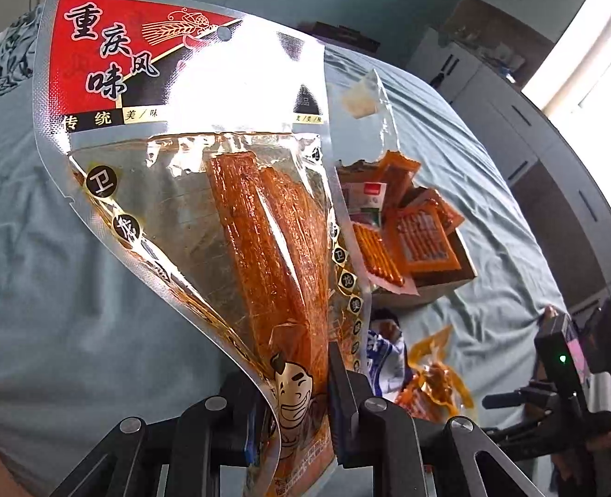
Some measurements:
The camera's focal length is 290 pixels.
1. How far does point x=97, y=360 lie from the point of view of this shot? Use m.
0.186
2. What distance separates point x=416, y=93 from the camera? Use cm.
78.1
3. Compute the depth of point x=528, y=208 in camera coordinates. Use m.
1.163
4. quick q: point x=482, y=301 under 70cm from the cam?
yes
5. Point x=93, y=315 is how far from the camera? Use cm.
20.4
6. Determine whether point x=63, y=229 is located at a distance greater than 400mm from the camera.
no
